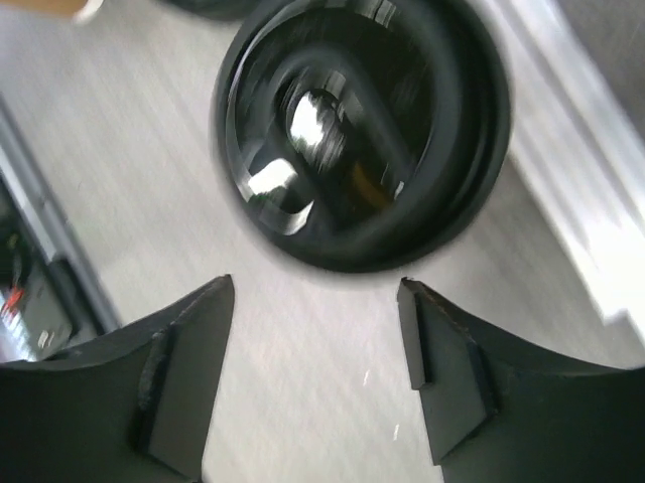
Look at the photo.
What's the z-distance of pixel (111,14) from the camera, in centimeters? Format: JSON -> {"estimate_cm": 26.6}
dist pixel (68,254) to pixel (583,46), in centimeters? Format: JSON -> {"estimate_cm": 38.5}
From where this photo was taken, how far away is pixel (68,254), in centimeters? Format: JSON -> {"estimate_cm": 34.0}
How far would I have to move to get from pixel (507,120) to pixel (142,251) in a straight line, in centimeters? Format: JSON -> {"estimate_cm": 27.1}
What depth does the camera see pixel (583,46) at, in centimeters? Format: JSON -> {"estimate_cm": 15.3}
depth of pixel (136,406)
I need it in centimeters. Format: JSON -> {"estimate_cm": 7.4}
